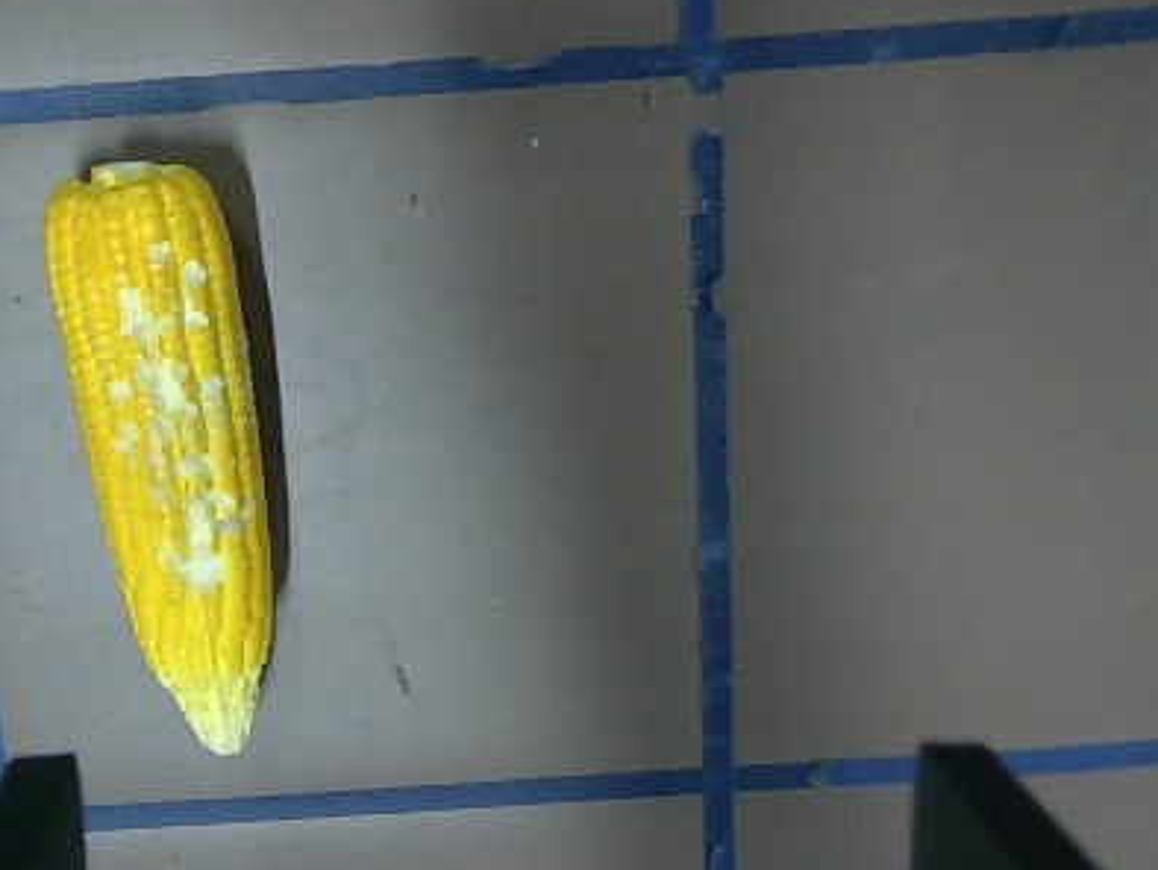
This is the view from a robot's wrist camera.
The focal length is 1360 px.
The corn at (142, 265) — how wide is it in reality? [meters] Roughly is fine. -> 0.05
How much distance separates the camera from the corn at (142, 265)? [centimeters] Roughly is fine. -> 36
